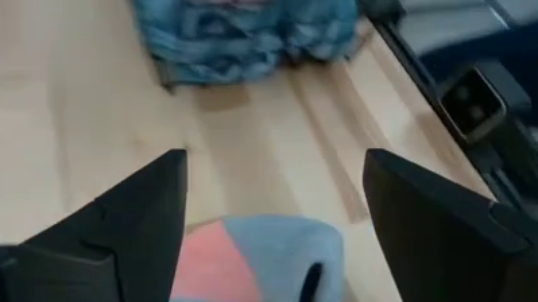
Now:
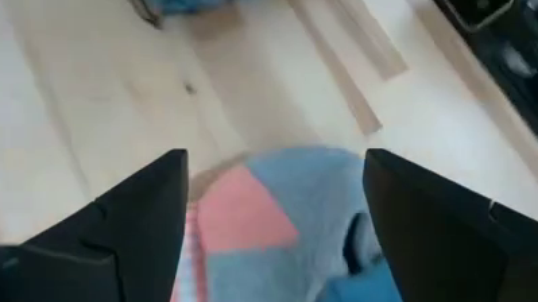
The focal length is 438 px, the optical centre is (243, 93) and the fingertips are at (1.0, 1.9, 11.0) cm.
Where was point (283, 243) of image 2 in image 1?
out of view
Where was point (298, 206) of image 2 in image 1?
[265, 269]
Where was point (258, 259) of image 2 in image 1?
out of view
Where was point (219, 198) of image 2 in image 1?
[192, 251]
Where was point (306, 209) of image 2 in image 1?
[272, 273]
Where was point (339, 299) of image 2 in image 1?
out of view
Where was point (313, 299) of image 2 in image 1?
out of view
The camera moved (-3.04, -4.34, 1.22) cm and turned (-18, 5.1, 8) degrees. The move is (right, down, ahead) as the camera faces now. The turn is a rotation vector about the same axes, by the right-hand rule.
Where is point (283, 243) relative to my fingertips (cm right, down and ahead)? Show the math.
Match in image 1: out of view, so can't triangulate
Depth by eye: about 23.4 cm
Right of the camera = (x - centre x) * depth / focal length = (283 - 243) * 23.4 / 438 = 2.1 cm
Down from the camera = (y - centre y) * depth / focal length = (243 - 93) * 23.4 / 438 = 8.0 cm
Offset = (right, down, depth) - fingertips = (2.1, 8.0, 23.4) - (1.0, 1.9, 11.0) = (1.1, 6.1, 12.4) cm
Between the fingers? no
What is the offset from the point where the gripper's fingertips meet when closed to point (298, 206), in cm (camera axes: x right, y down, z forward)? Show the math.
Match in image 1: (265, 269)
Lens distortion: small
Without the rotation = (265, 269) rotated by (18, -5.1, -8) degrees = (239, 121)
Shift in y = 121 - 206 = -85 px
Pixels from centre = 121 - 93 = 28 px
Depth = (focal length * move down - pixels from centre * move ahead) / shift = (438 * (-4.34) - 28 * 1.22) / (-85) = (-1900.92 - 34.16) / (-85) = -1935.08 / (-85) = 22.8 cm
Right of the camera = (x - centre x) * depth / focal length = (298 - 243) * 22.8 / 438 = 2.9 cm
Down from the camera = (y - centre y) * depth / focal length = (206 - 93) * 22.8 / 438 = 5.9 cm
Offset = (right, down, depth) - fingertips = (2.9, 5.9, 22.8) - (1.0, 1.9, 11.0) = (1.9, 4.0, 11.8) cm
Between the fingers? no
